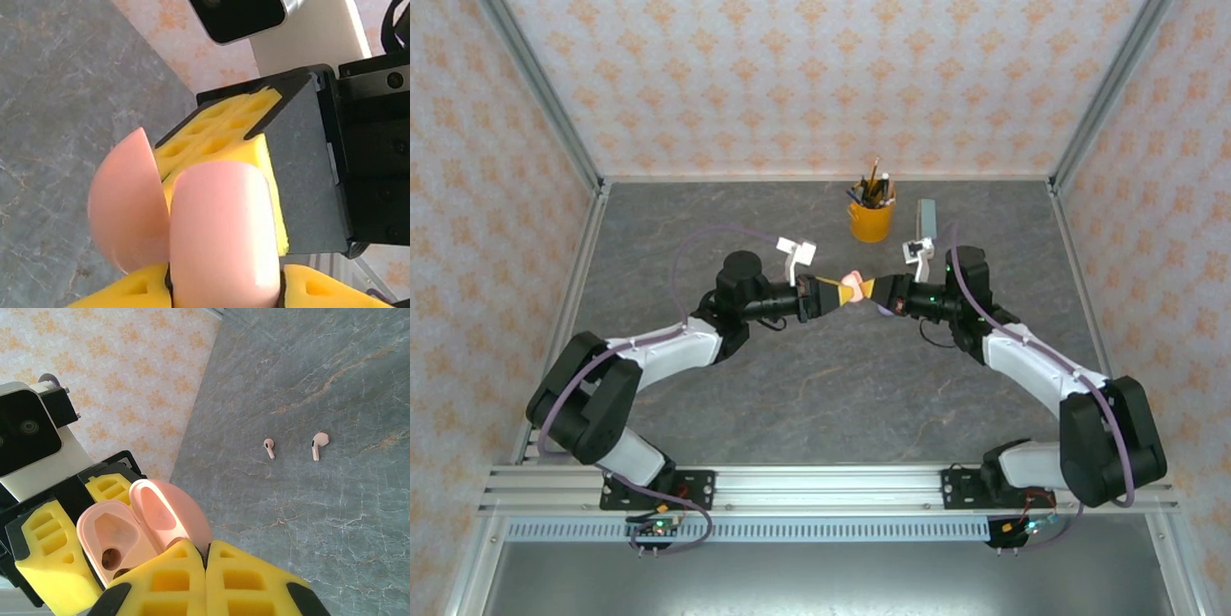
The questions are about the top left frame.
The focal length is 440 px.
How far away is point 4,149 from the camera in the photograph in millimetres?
344

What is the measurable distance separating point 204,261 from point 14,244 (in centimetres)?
27.0

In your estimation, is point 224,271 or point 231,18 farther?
point 231,18

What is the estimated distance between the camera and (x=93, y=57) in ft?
1.658

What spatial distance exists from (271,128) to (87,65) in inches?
15.89

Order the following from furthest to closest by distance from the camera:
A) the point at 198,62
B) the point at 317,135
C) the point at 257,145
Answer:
the point at 198,62
the point at 317,135
the point at 257,145

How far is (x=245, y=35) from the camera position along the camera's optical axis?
6.96 inches

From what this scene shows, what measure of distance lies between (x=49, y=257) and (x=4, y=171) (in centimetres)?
7.3

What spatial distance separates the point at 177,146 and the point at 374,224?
0.076 m

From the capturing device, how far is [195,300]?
7.3cm

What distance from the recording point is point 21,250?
30.8cm

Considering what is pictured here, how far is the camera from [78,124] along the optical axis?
16.58 inches

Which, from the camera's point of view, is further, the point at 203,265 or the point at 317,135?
the point at 317,135

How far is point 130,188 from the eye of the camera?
0.105 meters

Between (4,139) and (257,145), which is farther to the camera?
(4,139)

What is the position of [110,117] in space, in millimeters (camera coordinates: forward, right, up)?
(465, -99, 39)

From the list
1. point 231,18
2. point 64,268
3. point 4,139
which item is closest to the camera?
point 231,18

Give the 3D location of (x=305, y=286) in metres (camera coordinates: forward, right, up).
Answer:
(0.079, 0.018, -0.024)

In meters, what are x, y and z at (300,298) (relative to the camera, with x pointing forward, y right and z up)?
(0.075, 0.016, -0.024)

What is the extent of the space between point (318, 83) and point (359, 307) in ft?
0.308

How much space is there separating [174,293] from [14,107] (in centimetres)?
34.3

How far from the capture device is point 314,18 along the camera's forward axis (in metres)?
0.170

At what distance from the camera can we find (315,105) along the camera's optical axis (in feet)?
0.458
